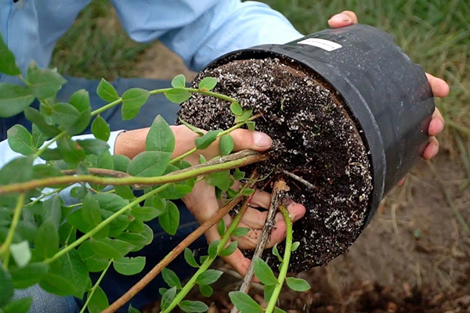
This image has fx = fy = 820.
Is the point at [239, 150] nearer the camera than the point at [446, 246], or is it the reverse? the point at [239, 150]
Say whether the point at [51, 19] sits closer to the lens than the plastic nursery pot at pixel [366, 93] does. no
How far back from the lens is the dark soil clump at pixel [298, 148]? 80.2 cm
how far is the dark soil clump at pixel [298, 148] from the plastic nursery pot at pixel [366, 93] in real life 8.4 cm
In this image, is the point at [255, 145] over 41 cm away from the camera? yes
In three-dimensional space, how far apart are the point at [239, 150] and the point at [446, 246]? 47.9 cm
